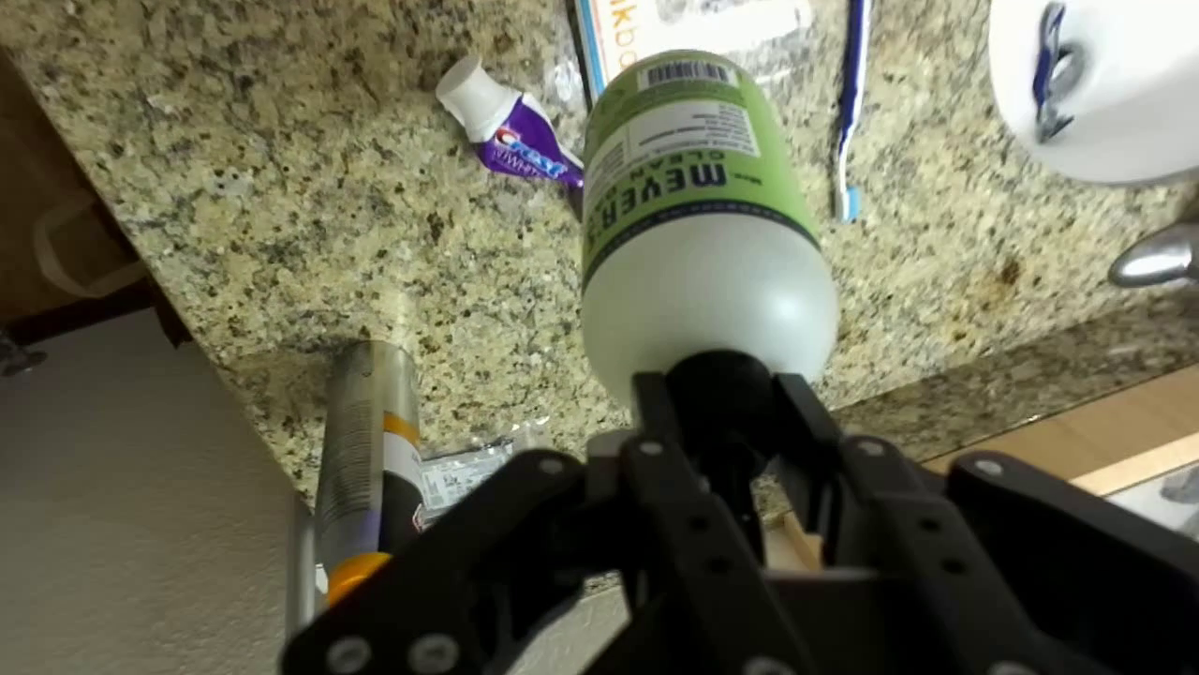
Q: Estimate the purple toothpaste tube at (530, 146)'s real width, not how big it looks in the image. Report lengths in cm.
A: 4.3
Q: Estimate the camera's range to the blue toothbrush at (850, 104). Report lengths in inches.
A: 16.7
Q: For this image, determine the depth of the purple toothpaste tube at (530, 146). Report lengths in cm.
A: 36.7
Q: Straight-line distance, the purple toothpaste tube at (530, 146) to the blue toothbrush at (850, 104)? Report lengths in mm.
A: 204
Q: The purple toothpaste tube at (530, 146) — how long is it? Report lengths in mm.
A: 73
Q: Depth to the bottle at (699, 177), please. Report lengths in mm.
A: 170
